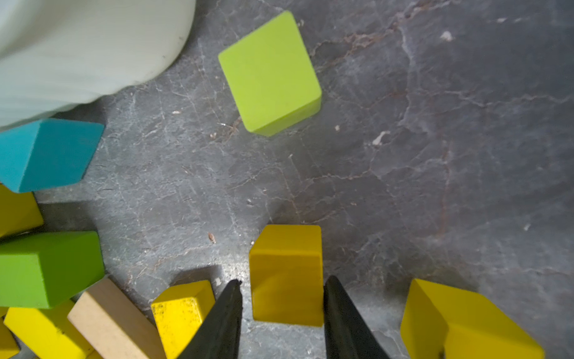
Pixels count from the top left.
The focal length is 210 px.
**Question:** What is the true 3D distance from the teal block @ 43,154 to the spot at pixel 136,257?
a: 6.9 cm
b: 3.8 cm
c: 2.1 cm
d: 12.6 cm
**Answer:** a

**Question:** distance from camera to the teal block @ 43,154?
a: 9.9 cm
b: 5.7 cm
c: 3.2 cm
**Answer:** a

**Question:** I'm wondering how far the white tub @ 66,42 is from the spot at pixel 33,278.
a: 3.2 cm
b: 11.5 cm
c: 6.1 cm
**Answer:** b

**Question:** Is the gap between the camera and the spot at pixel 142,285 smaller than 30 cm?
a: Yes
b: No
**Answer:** a

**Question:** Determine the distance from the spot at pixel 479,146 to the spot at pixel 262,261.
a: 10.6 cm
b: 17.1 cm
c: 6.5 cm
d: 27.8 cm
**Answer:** a

